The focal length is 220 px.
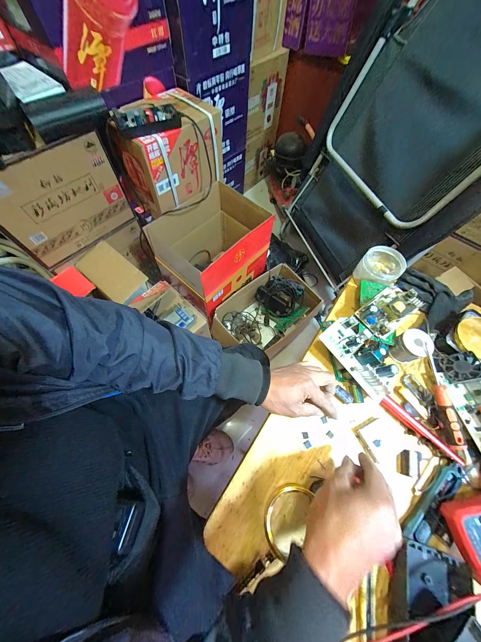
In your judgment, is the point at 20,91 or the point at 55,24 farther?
the point at 20,91

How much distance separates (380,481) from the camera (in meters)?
0.270

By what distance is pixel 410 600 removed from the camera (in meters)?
0.290

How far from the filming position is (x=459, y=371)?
40.0 cm

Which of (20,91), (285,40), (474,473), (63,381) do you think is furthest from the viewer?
(285,40)

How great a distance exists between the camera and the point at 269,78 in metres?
1.008

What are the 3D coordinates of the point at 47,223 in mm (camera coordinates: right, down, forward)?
(-597, -302, 682)

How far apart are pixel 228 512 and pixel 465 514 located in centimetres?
32.0

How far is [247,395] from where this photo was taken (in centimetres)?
35.2

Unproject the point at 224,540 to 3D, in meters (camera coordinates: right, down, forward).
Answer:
(-0.023, 0.314, 0.326)

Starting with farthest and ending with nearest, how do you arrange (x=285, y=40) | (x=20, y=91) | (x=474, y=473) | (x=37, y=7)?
(x=285, y=40), (x=20, y=91), (x=37, y=7), (x=474, y=473)

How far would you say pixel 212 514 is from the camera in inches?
13.38

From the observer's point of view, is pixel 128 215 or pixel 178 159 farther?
pixel 128 215

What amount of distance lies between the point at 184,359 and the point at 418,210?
0.747 metres

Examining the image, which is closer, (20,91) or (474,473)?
(474,473)

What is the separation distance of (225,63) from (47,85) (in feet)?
1.910

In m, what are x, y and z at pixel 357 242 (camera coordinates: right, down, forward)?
(0.448, -0.302, 0.856)

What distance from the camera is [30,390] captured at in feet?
0.693

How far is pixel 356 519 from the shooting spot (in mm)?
239

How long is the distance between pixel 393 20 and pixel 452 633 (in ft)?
3.996

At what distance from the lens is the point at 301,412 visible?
1.176ft

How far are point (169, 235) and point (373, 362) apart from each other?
0.777 metres

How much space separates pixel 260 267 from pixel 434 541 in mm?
921
